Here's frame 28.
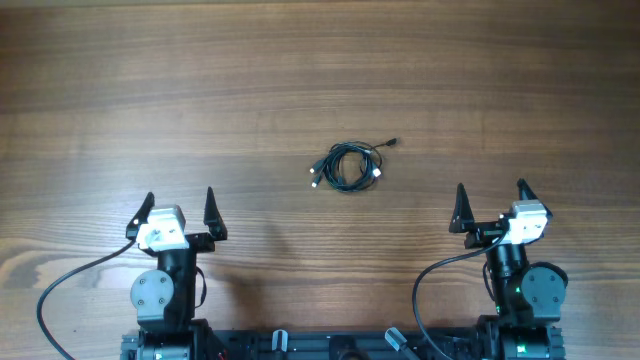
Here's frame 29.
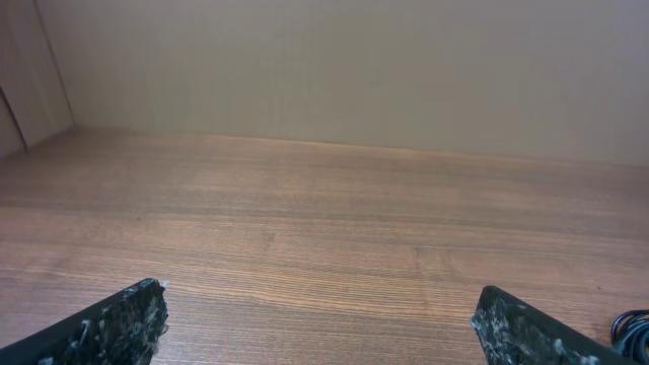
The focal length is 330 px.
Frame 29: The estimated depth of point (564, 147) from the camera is 60cm.
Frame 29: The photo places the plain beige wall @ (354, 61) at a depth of 55cm.
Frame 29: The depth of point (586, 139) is 58cm.
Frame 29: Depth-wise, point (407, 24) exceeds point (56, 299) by 22cm.
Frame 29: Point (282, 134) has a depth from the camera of 63cm.
